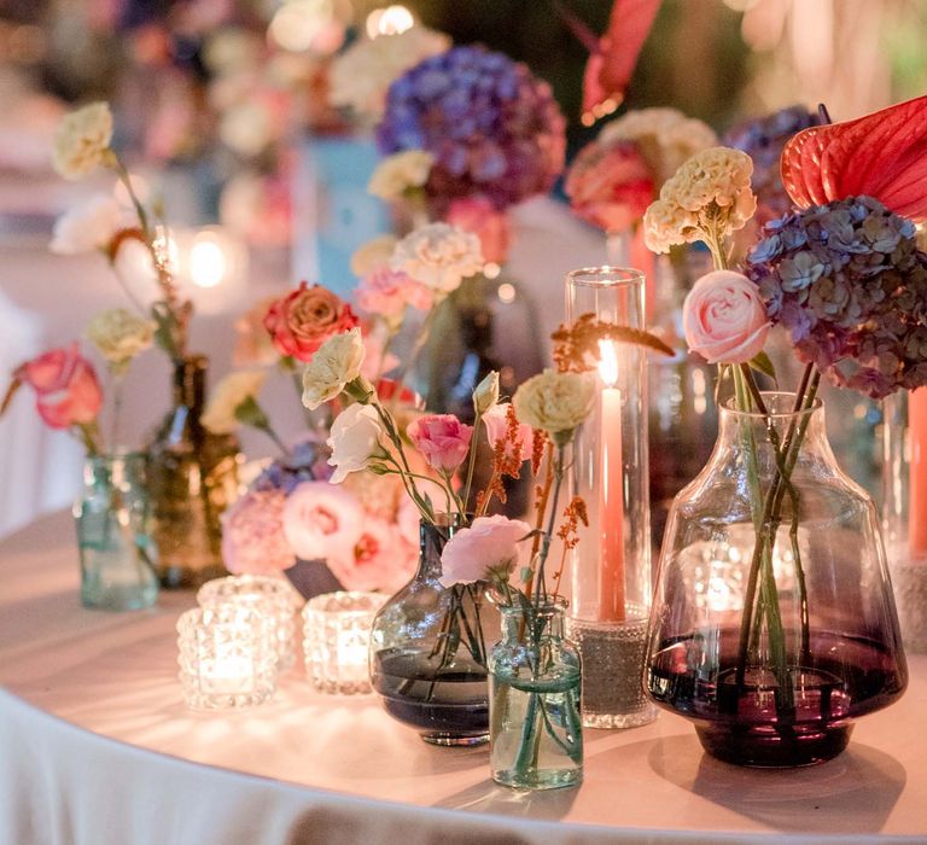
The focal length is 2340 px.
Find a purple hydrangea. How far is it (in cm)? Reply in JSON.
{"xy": [476, 127], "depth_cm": 201.0}
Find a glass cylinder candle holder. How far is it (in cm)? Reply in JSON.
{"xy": [613, 506], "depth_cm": 154.4}
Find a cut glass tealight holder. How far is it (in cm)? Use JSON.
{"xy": [227, 657], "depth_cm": 157.7}
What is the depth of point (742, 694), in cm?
142.3
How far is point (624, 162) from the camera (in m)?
1.894
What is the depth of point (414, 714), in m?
1.486
